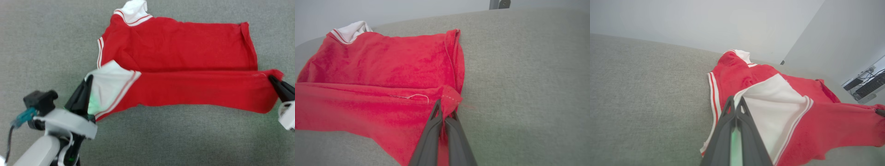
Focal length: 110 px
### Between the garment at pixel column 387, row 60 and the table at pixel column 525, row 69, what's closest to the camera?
The table.

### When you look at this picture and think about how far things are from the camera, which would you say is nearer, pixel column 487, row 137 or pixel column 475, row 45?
Pixel column 487, row 137.

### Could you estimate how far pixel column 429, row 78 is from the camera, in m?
About 0.192 m.

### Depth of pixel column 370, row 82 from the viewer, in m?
About 0.215 m.

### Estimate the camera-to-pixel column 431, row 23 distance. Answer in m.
About 0.288 m.

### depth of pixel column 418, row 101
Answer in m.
About 0.159 m.

